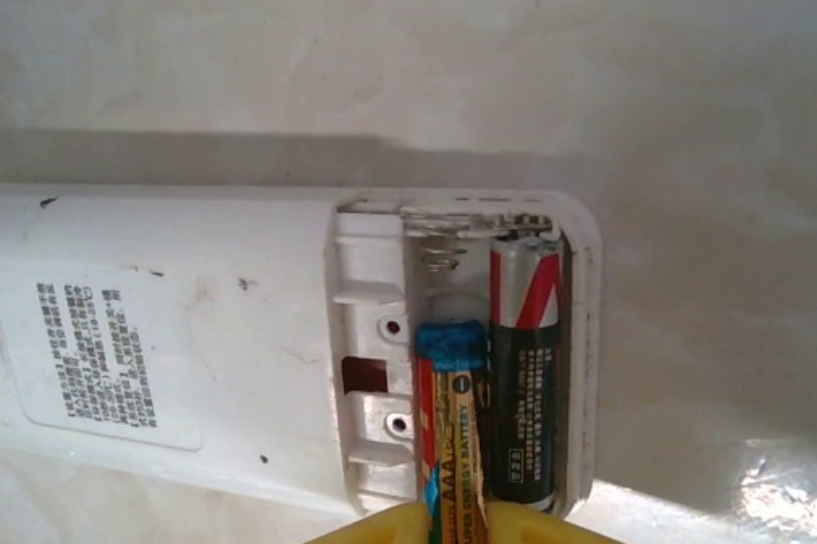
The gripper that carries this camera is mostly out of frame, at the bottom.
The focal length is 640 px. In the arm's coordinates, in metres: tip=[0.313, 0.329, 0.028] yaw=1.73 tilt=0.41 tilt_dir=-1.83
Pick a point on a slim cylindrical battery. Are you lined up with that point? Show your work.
Slim cylindrical battery: pixel (456, 465)
Going straight down, the gripper lands at: (459, 534)
Offset right in the image ≈ -0.001 m
Offset up in the image ≈ 0.011 m
Image right, in the arm's axes = (cos(yaw), sin(yaw)) = (cos(1.73), sin(1.73)) = (-0.159, 0.987)
Image up, in the arm's axes = (-sin(yaw), cos(yaw)) = (-0.987, -0.159)
Move = offset right * image right + offset up * image up = -0.001 * (-0.159, 0.987) + 0.011 * (-0.987, -0.159) = (-0.011, -0.003) m
New position = tip + move = (0.313, 0.329) + (-0.011, -0.003) = (0.302, 0.326) m
Distance to move = sqrt((-0.011)^2 + (-0.003)^2) = 0.011 m
Lined up (within 0.02 m)? 0.011 < 0.02, so yes
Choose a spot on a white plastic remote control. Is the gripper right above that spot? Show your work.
White plastic remote control: pixel (167, 326)
Going straight down, the gripper lands at: (459, 534)
Offset right in the image ≈ -0.049 m
Offset up in the image ≈ 0.027 m
Image right, in the arm's axes = (cos(yaw), sin(yaw)) = (cos(1.73), sin(1.73)) = (-0.159, 0.987)
Image up, in the arm's axes = (-sin(yaw), cos(yaw)) = (-0.987, -0.159)
Move = offset right * image right + offset up * image up = -0.049 * (-0.159, 0.987) + 0.027 * (-0.987, -0.159) = (-0.019, -0.053) m
New position = tip + move = (0.313, 0.329) + (-0.019, -0.053) = (0.294, 0.276) m
Distance to move = sqrt((-0.019)^2 + (-0.053)^2) = 0.056 m
Lined up (within 0.02 m)? 0.056 >= 0.02, so no
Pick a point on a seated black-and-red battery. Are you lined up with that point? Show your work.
Seated black-and-red battery: pixel (523, 368)
Going straight down, the gripper lands at: (459, 534)
Offset right in the image ≈ 0.007 m
Offset up in the image ≈ 0.026 m
Image right, in the arm's axes = (cos(yaw), sin(yaw)) = (cos(1.73), sin(1.73)) = (-0.159, 0.987)
Image up, in the arm's axes = (-sin(yaw), cos(yaw)) = (-0.987, -0.159)
Move = offset right * image right + offset up * image up = 0.007 * (-0.159, 0.987) + 0.026 * (-0.987, -0.159) = (-0.027, 0.003) m
New position = tip + move = (0.313, 0.329) + (-0.027, 0.003) = (0.286, 0.332) m
Distance to move = sqrt((-0.027)^2 + 0.003^2) = 0.027 m
Lined up (within 0.02 m)? 0.027 >= 0.02, so no
